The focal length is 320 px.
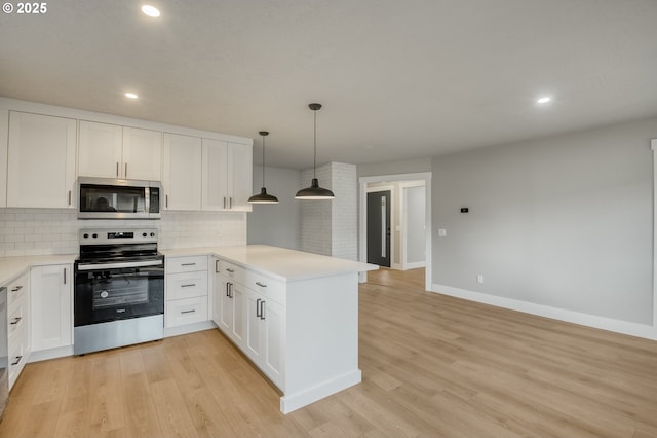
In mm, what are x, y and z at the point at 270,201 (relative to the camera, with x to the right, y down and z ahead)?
(-692, -214, 3779)

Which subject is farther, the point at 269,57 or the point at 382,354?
the point at 382,354

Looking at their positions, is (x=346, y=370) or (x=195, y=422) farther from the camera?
(x=346, y=370)

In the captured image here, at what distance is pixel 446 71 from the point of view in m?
2.42

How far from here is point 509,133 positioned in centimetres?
410

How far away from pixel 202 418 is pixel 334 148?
3.92m

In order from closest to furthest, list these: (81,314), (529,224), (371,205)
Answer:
(81,314) < (529,224) < (371,205)

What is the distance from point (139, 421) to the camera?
211 cm

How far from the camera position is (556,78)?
8.25 ft

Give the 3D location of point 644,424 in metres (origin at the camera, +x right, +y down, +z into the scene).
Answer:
(2.09, 1.36, 2.10)

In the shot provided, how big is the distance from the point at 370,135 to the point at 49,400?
4.06m

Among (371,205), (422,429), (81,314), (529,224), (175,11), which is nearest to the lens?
(175,11)

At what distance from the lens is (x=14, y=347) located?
8.04 feet

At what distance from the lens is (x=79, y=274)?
9.89 feet

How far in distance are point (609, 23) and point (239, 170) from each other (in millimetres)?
3860

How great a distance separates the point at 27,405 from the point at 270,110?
3.08 meters

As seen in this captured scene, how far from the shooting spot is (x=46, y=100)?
3.05 m

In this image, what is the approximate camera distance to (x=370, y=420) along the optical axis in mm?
2129

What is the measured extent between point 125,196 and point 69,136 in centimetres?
79

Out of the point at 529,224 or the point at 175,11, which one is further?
the point at 529,224

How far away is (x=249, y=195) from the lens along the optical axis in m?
4.46

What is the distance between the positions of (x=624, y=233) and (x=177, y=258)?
5.15 m

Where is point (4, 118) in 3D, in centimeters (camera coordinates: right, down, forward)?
(-308, -95, 302)
